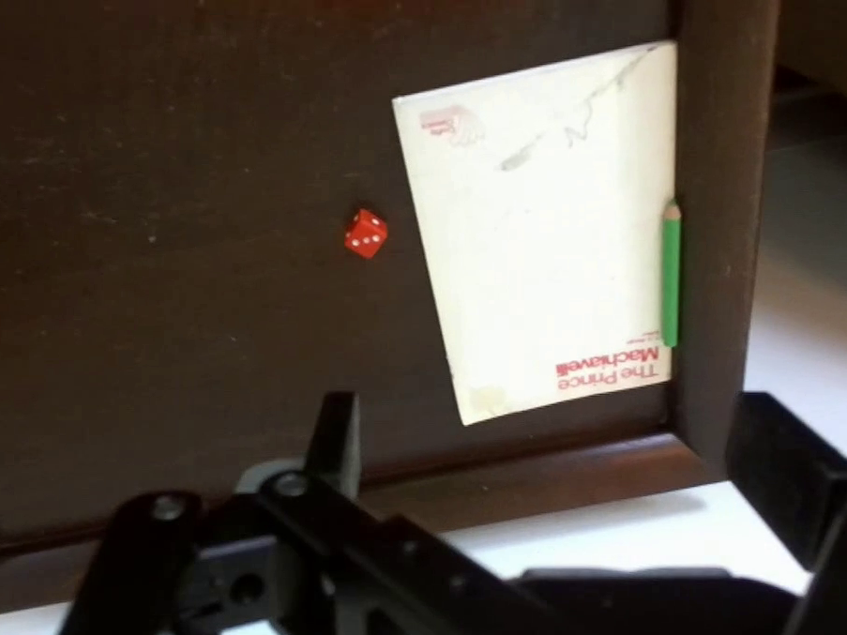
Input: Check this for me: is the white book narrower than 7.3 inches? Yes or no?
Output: yes
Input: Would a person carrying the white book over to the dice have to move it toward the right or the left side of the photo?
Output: left
